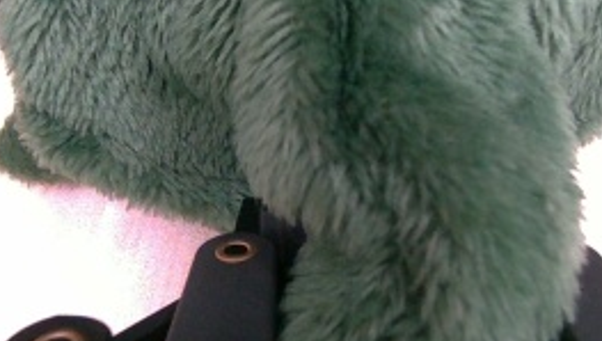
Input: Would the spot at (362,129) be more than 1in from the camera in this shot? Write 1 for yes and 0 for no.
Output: 1
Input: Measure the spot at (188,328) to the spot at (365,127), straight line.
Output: 1.4in.
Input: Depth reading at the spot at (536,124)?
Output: 2.7in.
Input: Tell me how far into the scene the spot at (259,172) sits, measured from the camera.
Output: 2.9in.
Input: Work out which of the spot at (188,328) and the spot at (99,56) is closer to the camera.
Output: The spot at (188,328).
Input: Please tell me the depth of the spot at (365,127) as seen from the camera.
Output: 2.7in.
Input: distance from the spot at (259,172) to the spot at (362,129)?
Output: 0.7in.
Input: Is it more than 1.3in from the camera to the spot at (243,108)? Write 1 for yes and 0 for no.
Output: 1
